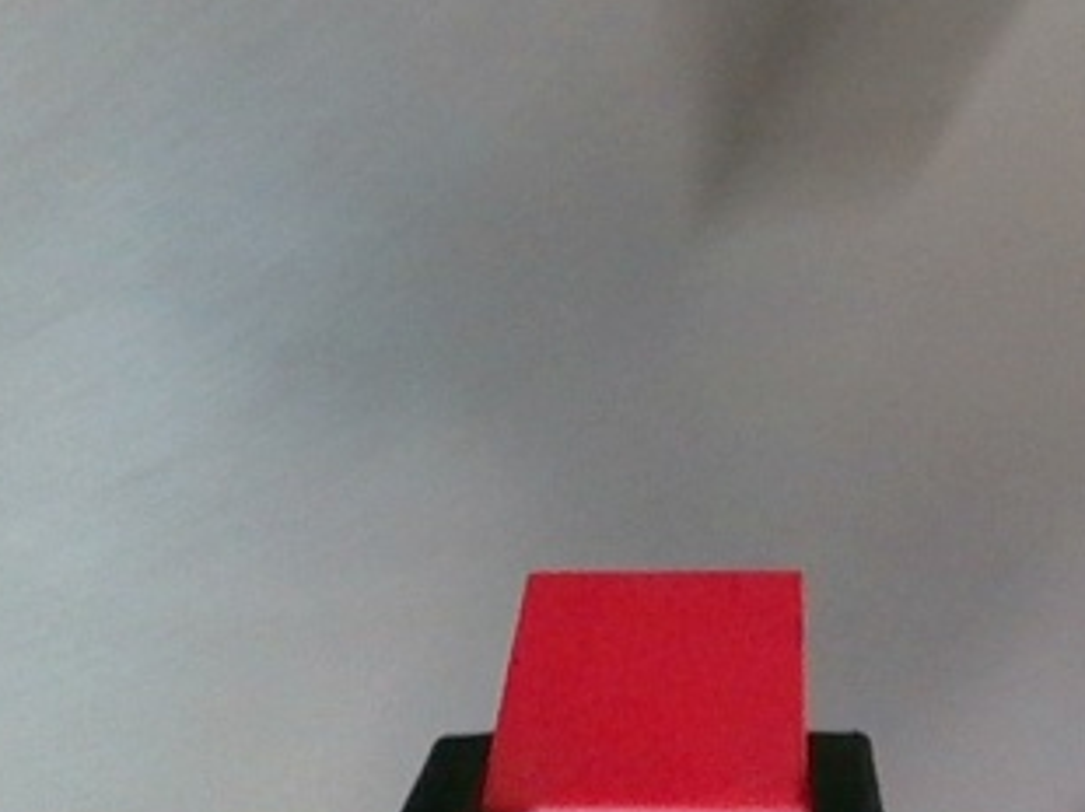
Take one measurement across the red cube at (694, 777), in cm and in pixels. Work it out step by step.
Actual span ≈ 3.4 cm
Opposite edges: (487, 782), (806, 775)
Span in the image = √((806 − 487)² + (782 − 775)²) = 319 px
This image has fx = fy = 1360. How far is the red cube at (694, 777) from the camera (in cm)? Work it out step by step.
Distance from the camera = focal length × actual span ÷ span in the image = 1360 × 3.4 ÷ 319 = 14.5 cm
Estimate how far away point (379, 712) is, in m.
0.31
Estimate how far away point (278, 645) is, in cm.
29.5
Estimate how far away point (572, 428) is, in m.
0.27
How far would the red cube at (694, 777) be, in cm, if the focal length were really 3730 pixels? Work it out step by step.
Distance from the camera = focal length × actual span ÷ span in the image = 3730 × 3.4 ÷ 319 = 39.8 cm
